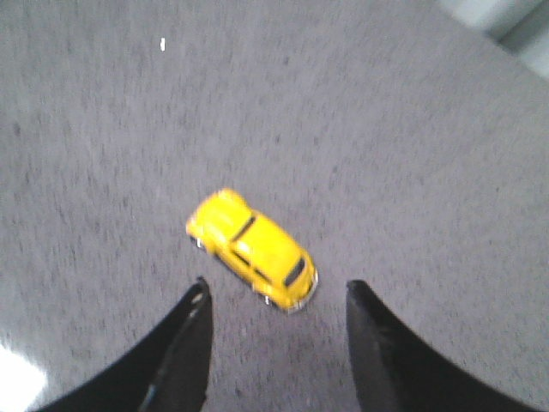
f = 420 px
Q: Work out how far the spot at (51, 302) is from the camera's viewpoint. (Unit: cm) Just the number.
A: 28.4
Q: Depth estimate for the spot at (535, 97), please. (Unit: cm) Just the number.
A: 50.6
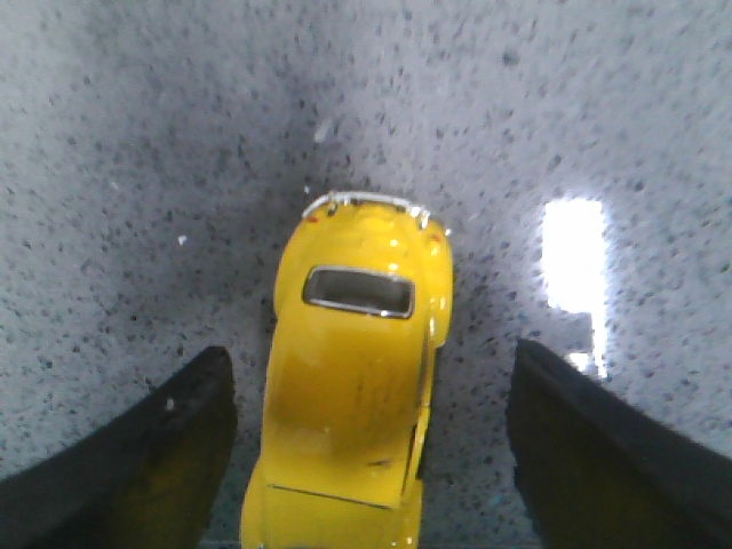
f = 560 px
Q: Work out how far the spot at (436, 430) is from the camera's viewpoint. (Unit: cm) Just the number.
A: 16.0
Q: Depth estimate for the spot at (398, 55), please. (Unit: cm) Just the number.
A: 15.4
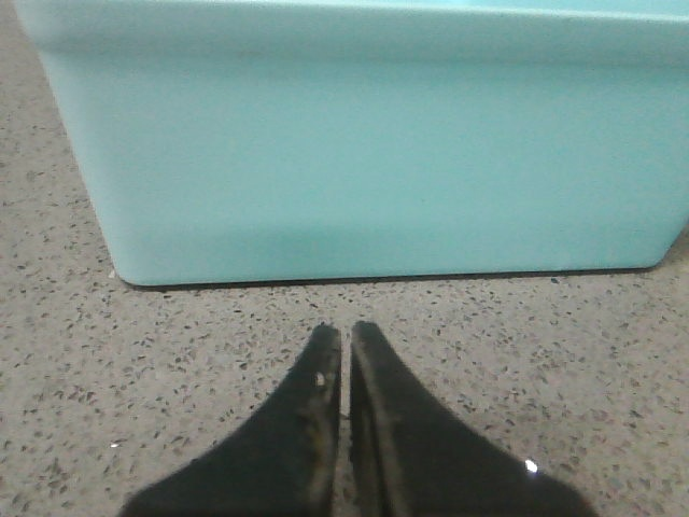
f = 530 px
Q: Work out how far the spot at (51, 69) is from the camera's viewpoint. (Unit: cm) Just the number.
A: 13.7
Q: Depth estimate for the spot at (169, 39), please. (Unit: cm) Just the number.
A: 13.5
